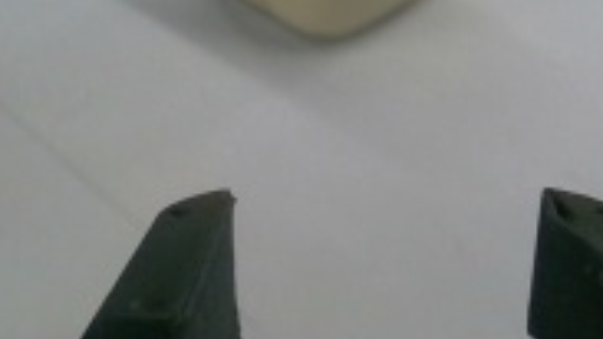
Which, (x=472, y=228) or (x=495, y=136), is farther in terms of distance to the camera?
(x=495, y=136)

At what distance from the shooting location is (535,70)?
10.51 inches

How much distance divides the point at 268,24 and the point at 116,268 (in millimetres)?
125

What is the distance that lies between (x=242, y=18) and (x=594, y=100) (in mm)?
139

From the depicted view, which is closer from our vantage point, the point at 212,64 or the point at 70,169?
the point at 70,169

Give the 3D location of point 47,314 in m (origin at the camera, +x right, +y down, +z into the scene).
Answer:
(-0.070, 0.040, 0.197)

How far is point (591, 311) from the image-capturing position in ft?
0.277

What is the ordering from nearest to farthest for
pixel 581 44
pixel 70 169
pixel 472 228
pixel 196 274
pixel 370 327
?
pixel 196 274, pixel 370 327, pixel 472 228, pixel 70 169, pixel 581 44

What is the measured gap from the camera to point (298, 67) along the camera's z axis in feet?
0.887

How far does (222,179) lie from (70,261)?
5.3cm

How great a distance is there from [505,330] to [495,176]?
2.26 inches

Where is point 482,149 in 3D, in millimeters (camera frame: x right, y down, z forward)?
(61, -6, 238)

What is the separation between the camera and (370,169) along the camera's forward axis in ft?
0.764

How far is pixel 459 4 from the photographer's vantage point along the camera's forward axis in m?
0.297

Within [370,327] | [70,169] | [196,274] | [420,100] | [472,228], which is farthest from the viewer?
[420,100]

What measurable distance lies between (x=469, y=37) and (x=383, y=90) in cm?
4.7

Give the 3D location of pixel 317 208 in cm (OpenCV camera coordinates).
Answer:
(0.5, 1.2, 22.2)

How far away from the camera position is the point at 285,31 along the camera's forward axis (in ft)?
0.937

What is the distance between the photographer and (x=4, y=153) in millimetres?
242

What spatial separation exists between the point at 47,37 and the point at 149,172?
0.293 ft

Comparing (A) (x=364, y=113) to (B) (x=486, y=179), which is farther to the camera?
(A) (x=364, y=113)

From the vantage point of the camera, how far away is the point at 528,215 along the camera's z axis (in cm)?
21.9

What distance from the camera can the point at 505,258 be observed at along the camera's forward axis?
0.208 metres
